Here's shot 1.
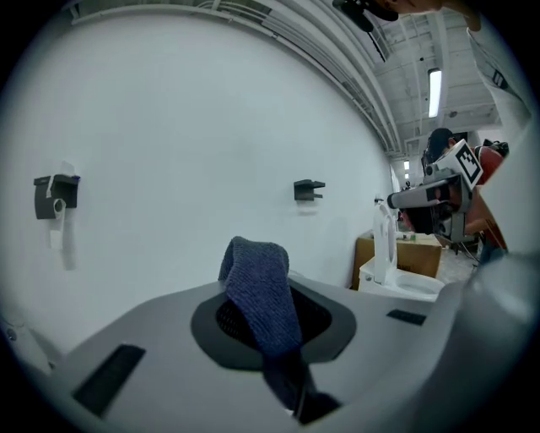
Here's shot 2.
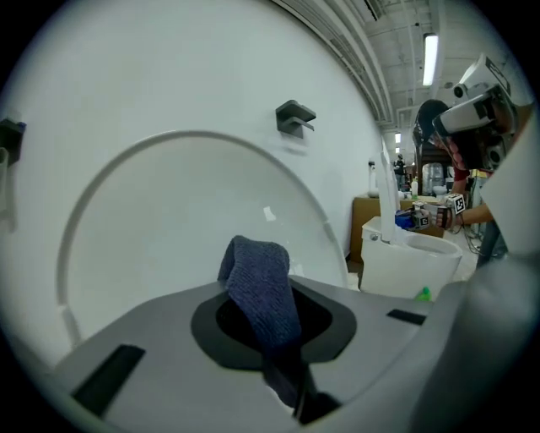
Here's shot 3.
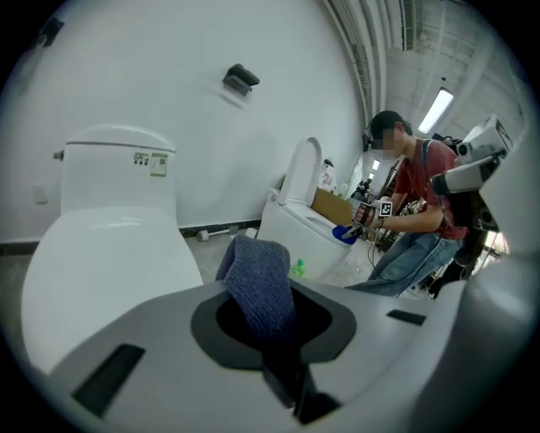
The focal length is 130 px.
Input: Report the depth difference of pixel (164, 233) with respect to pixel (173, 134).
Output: -244 millimetres
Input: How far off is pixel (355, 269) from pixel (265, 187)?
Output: 1431 millimetres
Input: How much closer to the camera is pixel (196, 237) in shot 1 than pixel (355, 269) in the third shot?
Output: 875 millimetres
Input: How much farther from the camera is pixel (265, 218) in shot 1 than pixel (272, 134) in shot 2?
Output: 129 millimetres
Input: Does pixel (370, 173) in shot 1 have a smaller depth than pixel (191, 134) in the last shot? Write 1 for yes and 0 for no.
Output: 0
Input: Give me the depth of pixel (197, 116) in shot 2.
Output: 287 millimetres
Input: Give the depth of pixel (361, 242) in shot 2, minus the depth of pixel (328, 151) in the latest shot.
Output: -691 millimetres
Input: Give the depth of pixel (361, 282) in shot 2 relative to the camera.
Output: 762 millimetres
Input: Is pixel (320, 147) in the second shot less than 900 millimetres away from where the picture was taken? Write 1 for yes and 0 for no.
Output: 1
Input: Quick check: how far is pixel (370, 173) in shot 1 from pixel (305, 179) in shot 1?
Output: 1530 millimetres
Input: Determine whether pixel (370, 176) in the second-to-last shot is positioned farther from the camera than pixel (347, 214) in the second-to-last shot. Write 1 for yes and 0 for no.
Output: 1
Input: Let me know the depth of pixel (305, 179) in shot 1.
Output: 734 millimetres
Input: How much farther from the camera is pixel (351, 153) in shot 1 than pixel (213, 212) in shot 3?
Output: 208 millimetres
